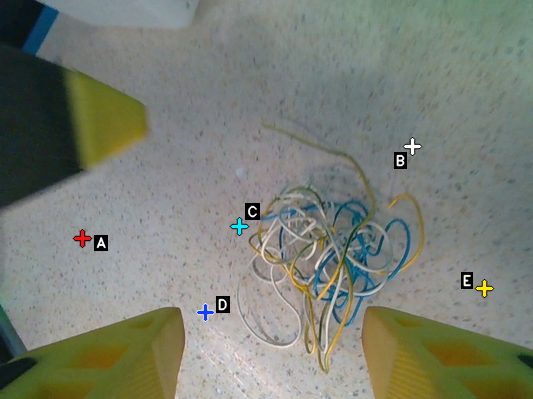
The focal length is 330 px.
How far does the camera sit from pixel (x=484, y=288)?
190 mm.
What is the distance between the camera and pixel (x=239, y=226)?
272 mm.
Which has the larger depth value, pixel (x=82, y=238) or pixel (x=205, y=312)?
Pixel (x=82, y=238).
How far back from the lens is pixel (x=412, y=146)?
227 mm.
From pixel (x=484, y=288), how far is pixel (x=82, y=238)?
370 mm.
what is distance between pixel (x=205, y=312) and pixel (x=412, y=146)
203 mm.
